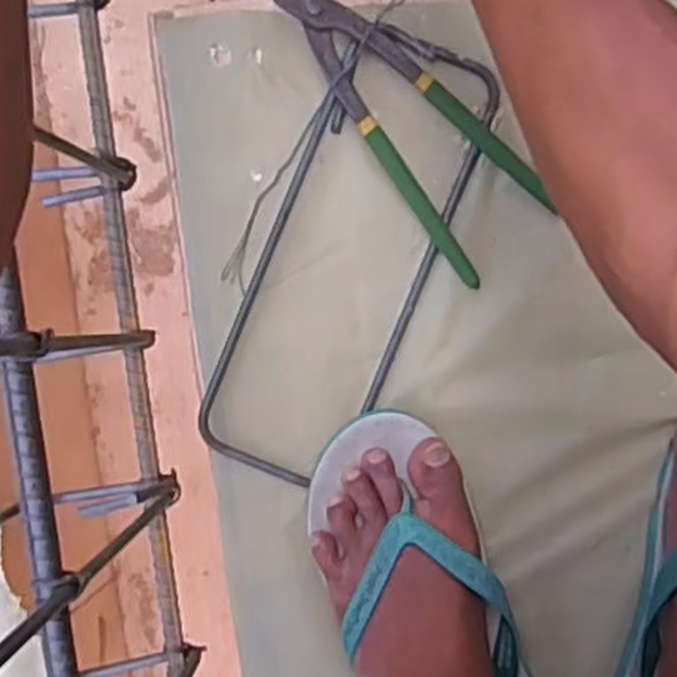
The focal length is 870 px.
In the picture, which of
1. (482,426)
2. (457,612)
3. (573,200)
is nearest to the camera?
(573,200)

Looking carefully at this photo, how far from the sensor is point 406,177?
22.16 inches

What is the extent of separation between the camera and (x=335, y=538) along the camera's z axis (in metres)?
0.57

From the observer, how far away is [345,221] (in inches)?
22.58

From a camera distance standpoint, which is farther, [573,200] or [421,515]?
[421,515]

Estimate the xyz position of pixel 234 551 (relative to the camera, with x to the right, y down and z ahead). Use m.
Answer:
(-0.069, 0.143, 0.594)

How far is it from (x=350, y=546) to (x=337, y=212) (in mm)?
217

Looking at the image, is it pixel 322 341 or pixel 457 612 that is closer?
pixel 457 612

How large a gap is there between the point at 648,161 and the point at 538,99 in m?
0.06

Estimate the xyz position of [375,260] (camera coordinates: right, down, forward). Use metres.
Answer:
(0.025, -0.051, 0.575)

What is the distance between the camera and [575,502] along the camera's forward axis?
57.9 centimetres

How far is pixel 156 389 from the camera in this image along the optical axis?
2.683ft

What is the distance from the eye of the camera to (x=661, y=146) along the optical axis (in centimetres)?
31.6

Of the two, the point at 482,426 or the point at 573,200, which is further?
the point at 482,426

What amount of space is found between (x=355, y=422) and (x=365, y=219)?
0.13 m

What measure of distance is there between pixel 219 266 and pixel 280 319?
0.170 ft

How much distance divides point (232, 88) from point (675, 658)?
0.45 m

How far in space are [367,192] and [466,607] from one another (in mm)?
270

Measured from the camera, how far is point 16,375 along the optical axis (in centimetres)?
37.3

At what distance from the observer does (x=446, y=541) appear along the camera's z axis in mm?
538

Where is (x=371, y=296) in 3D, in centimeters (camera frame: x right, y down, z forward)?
(2.2, -2.8, 57.7)

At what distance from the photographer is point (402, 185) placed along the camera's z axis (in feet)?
1.85

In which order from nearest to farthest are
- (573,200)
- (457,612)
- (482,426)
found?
1. (573,200)
2. (457,612)
3. (482,426)
